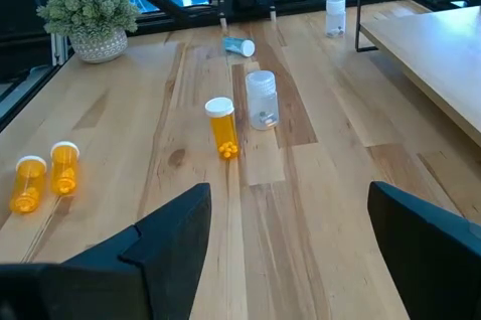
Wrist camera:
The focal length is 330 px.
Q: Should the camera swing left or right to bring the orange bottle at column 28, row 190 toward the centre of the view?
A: Left.
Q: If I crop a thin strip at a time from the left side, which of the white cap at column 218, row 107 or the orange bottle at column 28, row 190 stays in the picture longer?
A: The white cap.
